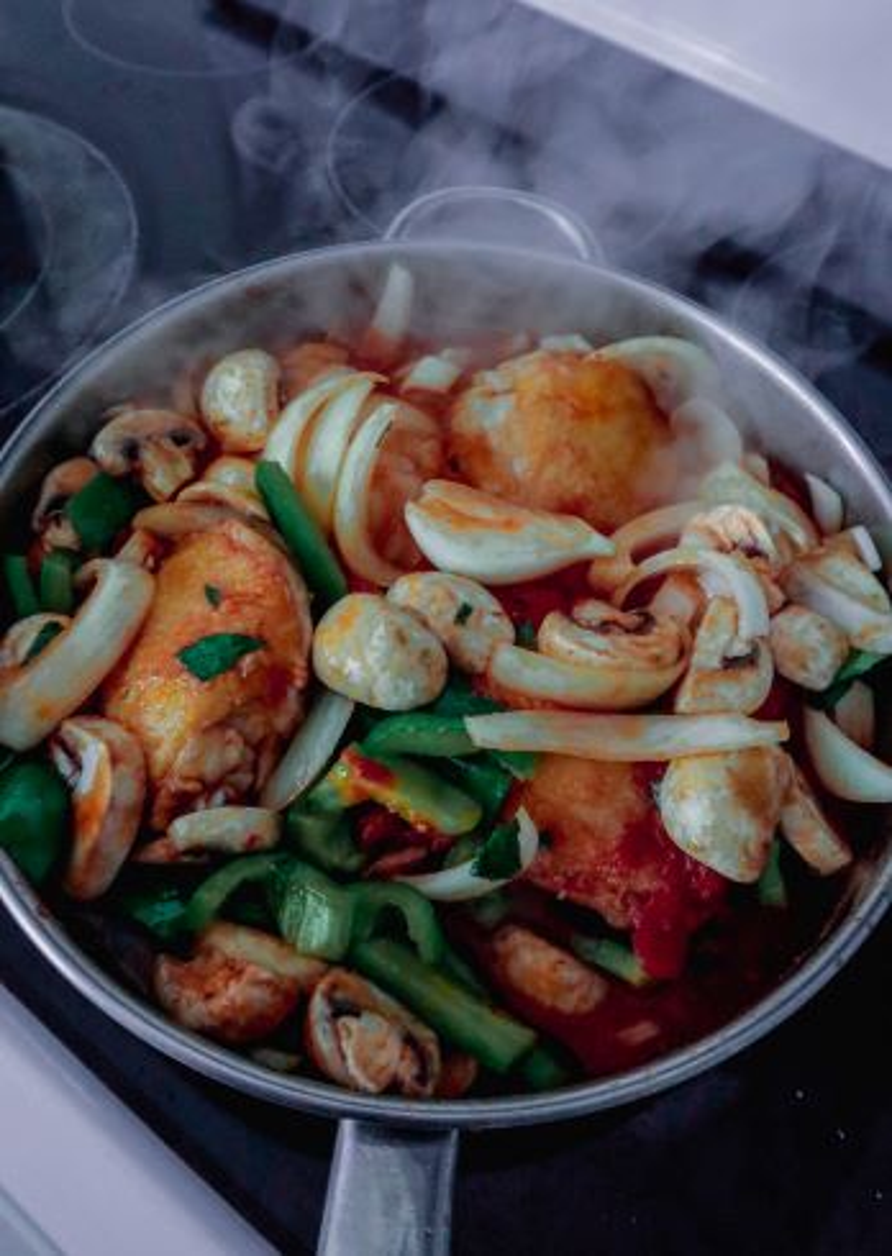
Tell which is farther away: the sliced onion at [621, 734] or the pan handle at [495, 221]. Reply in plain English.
The pan handle is more distant.
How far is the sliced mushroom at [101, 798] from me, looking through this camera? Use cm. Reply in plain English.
54.4 cm.
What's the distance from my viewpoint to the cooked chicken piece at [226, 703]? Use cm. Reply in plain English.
56.0 cm from the camera.
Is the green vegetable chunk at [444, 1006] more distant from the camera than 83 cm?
No.
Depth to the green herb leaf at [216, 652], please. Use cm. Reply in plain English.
It's 56.4 cm away.
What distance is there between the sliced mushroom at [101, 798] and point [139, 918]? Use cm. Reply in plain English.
About 3.8 cm, straight-line.
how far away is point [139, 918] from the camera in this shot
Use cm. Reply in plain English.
Roughly 55.3 cm from the viewpoint.
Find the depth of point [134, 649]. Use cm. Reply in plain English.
I'd estimate 57.8 cm.
